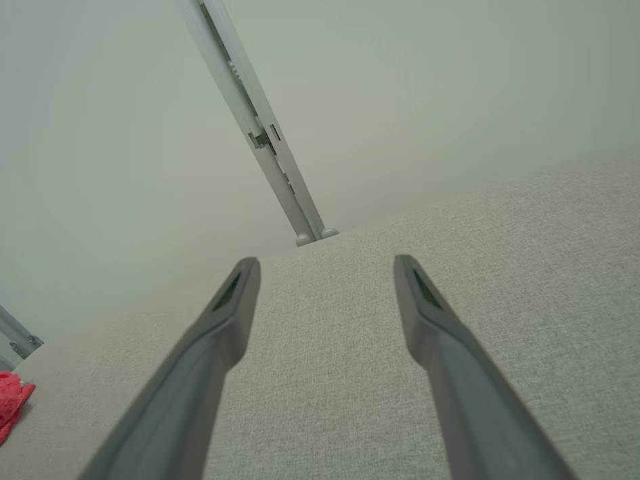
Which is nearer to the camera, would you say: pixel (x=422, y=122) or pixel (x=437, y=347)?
pixel (x=437, y=347)

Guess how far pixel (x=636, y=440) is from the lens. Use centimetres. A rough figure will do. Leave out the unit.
16

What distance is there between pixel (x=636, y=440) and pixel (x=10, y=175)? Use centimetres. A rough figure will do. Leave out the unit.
114

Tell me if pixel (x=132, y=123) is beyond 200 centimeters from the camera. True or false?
false

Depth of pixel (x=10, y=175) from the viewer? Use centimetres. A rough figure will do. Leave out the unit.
79

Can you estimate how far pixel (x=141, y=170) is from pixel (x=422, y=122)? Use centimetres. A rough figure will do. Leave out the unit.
62

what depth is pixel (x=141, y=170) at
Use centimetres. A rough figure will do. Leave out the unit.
76

